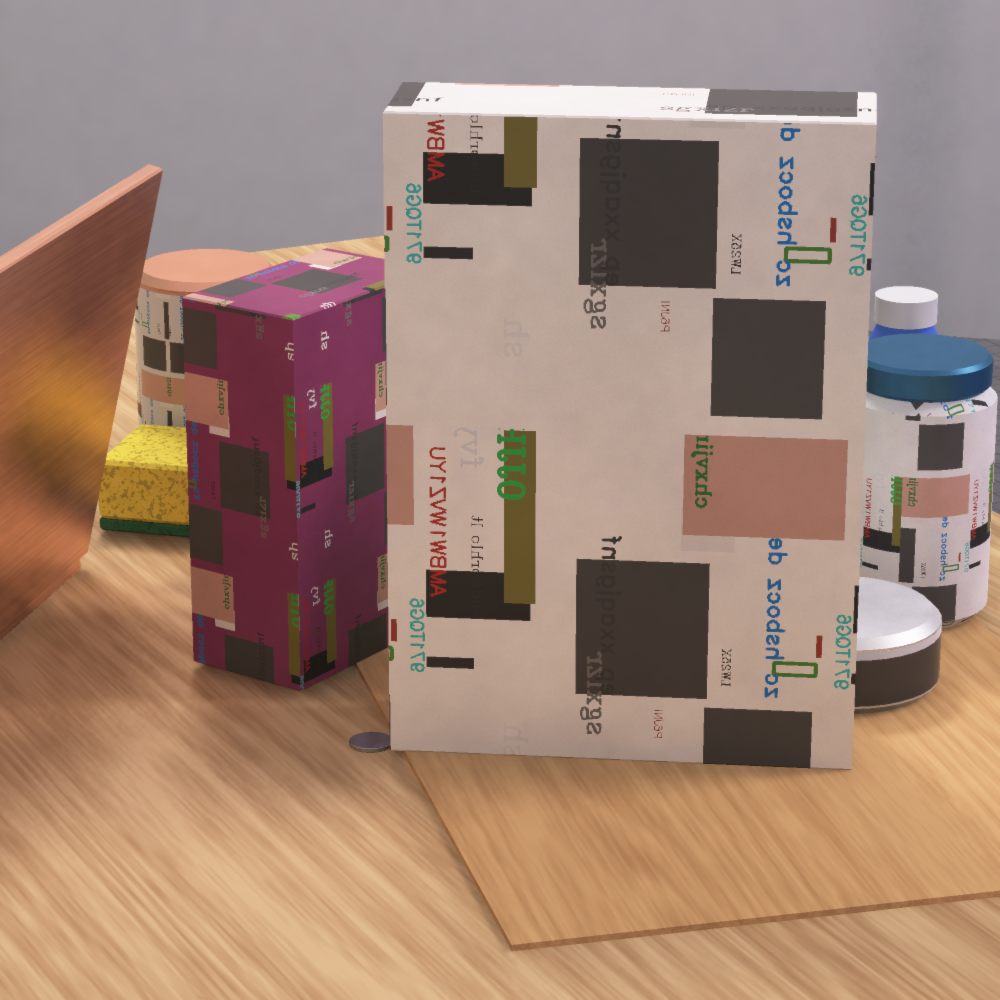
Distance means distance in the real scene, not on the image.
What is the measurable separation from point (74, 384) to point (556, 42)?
2.71m

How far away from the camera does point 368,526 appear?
1480mm

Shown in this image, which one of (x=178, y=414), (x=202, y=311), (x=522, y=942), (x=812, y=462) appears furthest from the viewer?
(x=178, y=414)

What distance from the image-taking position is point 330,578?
4.803 ft

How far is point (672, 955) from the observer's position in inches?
48.40

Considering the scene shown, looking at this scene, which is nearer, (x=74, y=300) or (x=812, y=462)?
(x=812, y=462)

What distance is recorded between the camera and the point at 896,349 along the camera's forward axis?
1.52 m

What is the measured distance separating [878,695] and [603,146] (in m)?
0.28

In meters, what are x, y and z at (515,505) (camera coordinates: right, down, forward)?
(0.006, 0.002, 1.359)

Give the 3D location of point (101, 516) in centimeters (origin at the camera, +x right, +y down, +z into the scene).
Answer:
(-20.1, 0.8, 168.9)

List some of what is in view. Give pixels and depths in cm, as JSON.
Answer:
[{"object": "jar", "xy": [929, 469], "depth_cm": 150.0}, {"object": "box", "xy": [626, 420], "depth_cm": 134.2}]

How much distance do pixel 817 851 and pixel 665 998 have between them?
135 mm

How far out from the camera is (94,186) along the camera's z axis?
4374 millimetres

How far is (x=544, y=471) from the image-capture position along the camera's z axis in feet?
4.44

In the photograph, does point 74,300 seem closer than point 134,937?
No

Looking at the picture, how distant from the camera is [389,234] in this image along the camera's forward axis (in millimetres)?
1328

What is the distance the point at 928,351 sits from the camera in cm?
151.9

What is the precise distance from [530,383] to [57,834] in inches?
10.26
